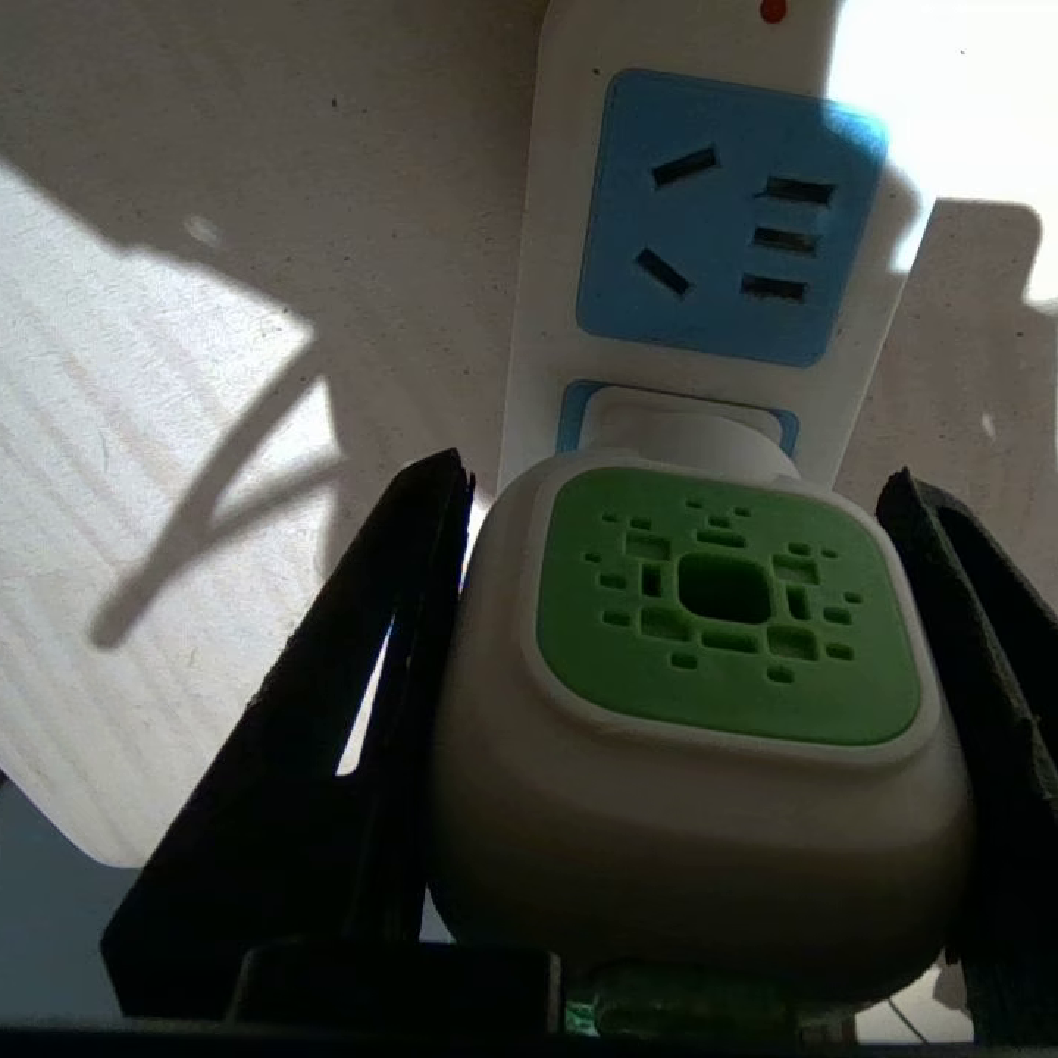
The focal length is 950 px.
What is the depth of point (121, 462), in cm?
18.8
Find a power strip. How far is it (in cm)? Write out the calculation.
Position in the image: (698, 328)
Edges: (523, 229), (895, 264)
Size in pixels = sqrt((895 - 523)^2 + (264 - 229)^2) = 374 px
Actual size: about 4.8 cm
Depth = focal length * actual size / size in pixels = 950 * 4.8 / 374 = 12.2 cm
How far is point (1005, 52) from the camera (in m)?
0.136
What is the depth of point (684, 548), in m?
0.088
